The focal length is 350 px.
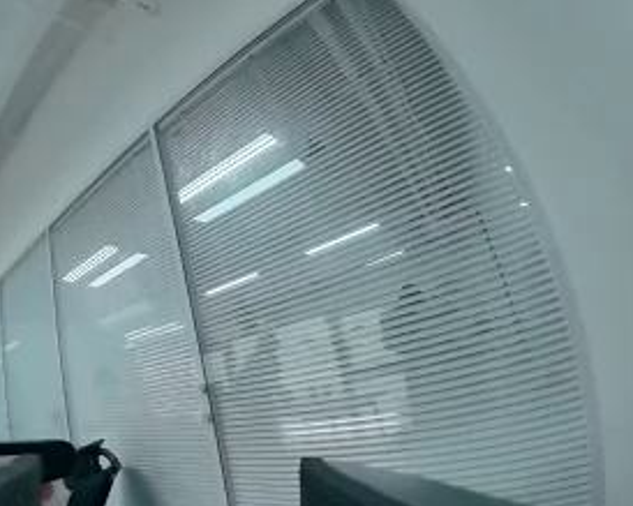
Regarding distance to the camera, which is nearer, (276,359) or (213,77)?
(276,359)

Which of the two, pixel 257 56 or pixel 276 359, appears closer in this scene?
pixel 276 359

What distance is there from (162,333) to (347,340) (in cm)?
74.7

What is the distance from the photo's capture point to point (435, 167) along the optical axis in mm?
1019

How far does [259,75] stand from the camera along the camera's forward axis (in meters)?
1.299

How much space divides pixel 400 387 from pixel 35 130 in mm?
3048

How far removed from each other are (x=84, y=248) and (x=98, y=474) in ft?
3.963

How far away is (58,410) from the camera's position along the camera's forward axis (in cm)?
155.0

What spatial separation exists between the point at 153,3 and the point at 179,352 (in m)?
1.907

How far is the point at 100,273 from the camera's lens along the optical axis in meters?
1.530

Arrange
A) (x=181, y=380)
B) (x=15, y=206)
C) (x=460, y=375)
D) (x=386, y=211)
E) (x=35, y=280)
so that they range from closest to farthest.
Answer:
(x=460, y=375)
(x=386, y=211)
(x=181, y=380)
(x=35, y=280)
(x=15, y=206)

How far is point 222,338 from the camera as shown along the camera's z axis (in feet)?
3.877

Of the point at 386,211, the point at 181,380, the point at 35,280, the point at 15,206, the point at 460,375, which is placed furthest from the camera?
the point at 15,206

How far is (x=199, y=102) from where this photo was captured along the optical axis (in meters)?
1.406

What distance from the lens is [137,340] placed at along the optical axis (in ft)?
4.419

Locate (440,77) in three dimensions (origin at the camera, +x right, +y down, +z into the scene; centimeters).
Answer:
(38.4, -49.8, 104.3)

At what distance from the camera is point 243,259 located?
120.3cm

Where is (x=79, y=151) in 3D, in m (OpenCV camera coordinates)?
(-1.375, -0.671, 1.759)

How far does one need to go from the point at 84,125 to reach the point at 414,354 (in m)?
2.127

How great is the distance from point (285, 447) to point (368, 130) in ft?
3.268

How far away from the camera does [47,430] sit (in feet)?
5.210

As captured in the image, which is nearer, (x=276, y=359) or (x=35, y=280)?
(x=276, y=359)

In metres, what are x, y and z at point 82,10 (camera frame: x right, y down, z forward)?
(-1.376, -1.713, 1.745)
